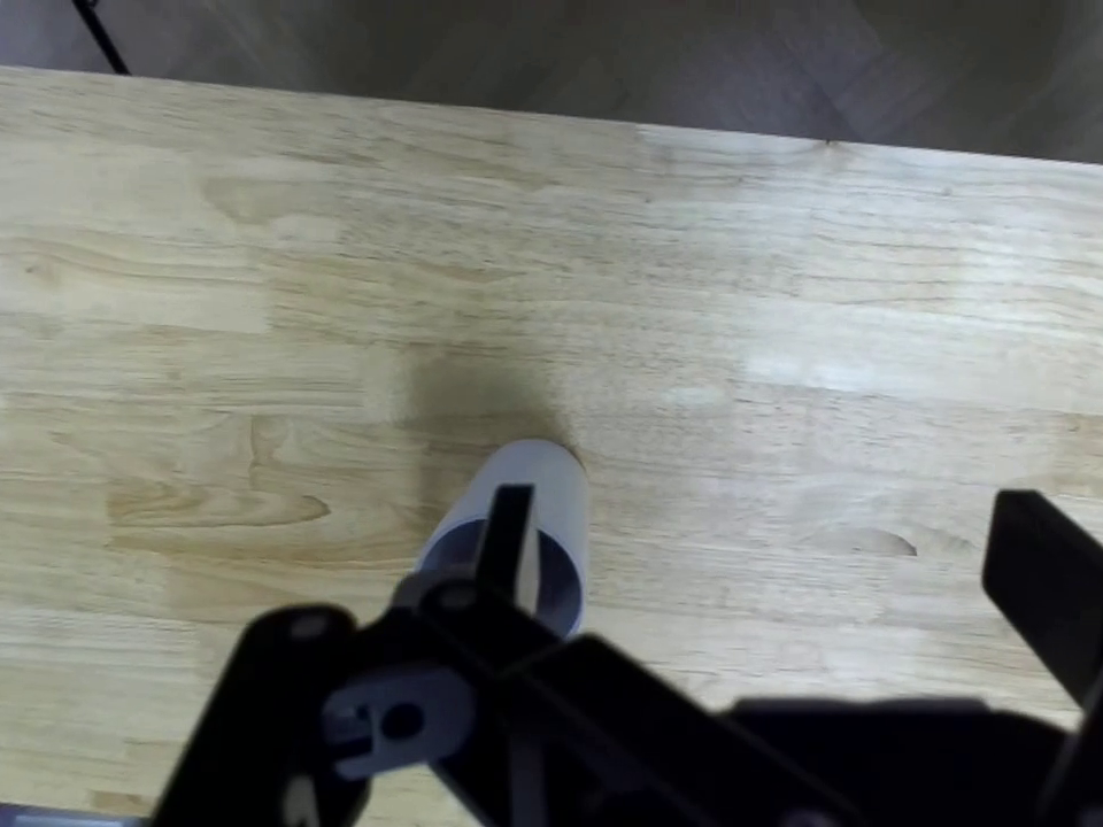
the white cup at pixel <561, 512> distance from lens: 42.5 centimetres
